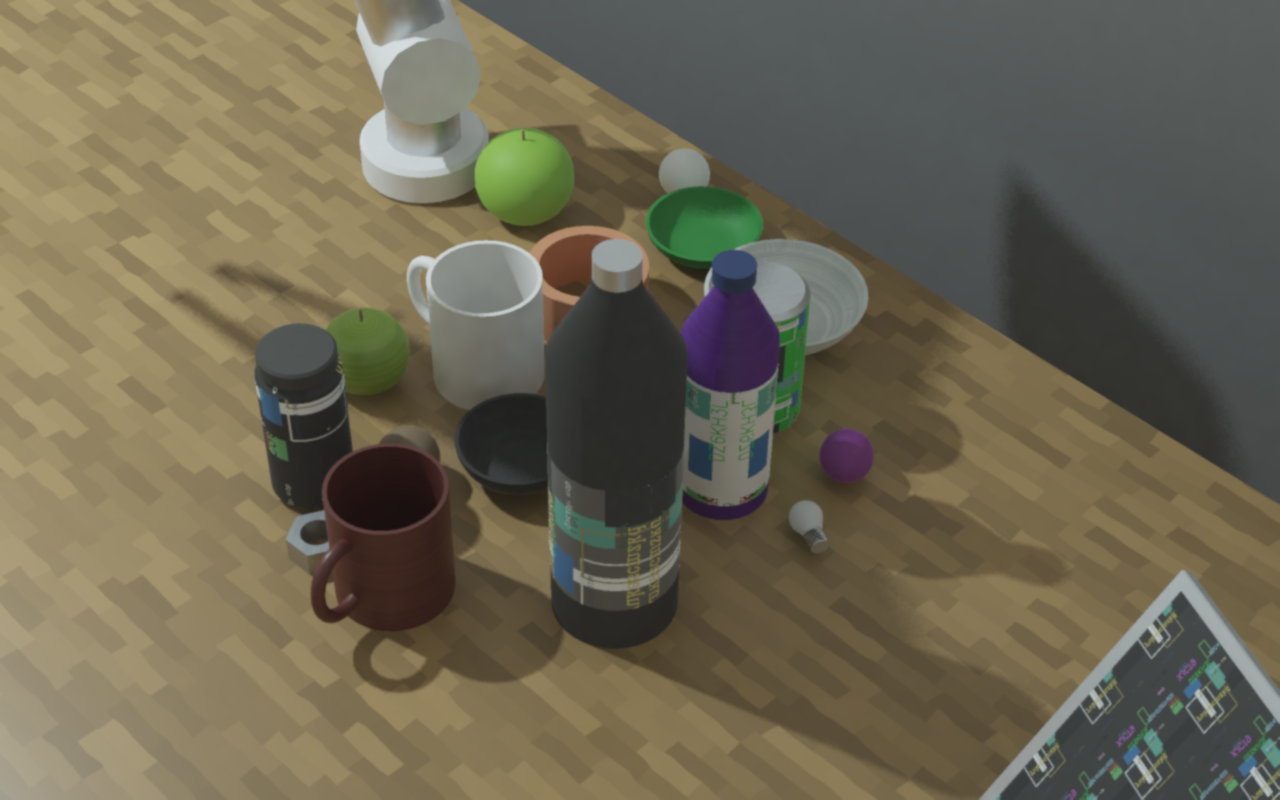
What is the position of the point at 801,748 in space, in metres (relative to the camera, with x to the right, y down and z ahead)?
(0.105, 0.227, 1.362)

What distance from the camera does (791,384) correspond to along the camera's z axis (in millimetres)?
1538

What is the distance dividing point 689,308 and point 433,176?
0.815 ft

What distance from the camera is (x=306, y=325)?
4.762 feet

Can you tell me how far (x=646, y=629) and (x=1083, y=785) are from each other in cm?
31.5

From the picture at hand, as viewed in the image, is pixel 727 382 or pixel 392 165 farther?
pixel 392 165

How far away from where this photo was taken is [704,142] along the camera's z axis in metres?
2.16

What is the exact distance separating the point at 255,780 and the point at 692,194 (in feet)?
2.12

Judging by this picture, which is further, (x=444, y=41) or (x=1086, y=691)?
(x=444, y=41)

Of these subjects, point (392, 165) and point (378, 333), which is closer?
point (378, 333)

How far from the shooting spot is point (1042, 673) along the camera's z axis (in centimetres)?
141.0

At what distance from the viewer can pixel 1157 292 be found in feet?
5.91

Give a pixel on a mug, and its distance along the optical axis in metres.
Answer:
(386,562), 1.379 metres

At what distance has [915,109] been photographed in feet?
6.26

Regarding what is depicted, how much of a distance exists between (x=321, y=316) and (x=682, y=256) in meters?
0.29

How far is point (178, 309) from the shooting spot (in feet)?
5.45

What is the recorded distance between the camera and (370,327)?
155.8 cm

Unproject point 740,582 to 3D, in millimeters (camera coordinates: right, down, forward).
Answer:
(70, 128, 1464)
